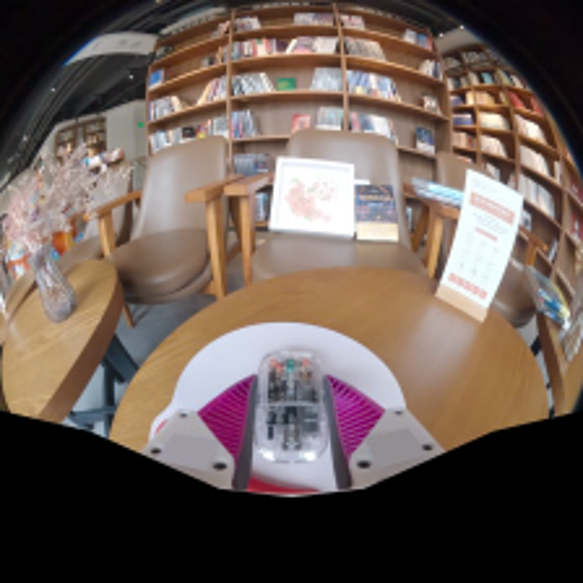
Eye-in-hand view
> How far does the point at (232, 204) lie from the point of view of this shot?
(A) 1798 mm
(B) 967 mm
(B) 967 mm
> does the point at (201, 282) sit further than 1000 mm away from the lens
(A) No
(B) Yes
(A) No
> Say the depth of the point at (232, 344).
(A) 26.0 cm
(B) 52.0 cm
(A) 26.0 cm
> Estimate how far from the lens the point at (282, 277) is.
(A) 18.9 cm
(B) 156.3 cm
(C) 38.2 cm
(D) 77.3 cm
(C) 38.2 cm
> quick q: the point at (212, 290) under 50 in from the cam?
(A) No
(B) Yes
(B) Yes
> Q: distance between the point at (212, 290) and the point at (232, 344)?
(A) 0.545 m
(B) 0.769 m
(A) 0.545 m
